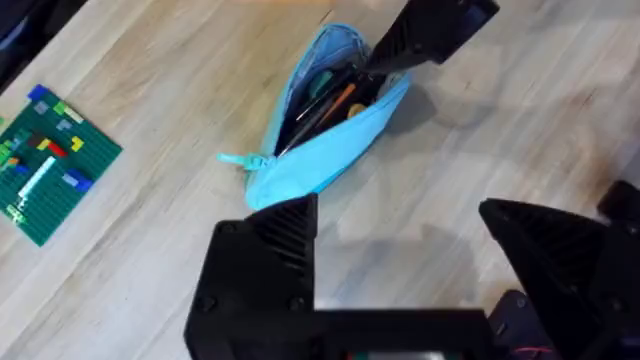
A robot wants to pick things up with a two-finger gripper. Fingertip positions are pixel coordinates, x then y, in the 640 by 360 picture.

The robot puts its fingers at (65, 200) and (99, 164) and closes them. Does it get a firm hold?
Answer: Yes

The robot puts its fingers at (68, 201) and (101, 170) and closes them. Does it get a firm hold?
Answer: Yes

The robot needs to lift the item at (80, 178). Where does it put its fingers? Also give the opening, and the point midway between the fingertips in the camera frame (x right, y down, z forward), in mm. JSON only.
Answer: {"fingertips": [[70, 193], [91, 169]], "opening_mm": 41, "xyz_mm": [-310, -3, 478]}

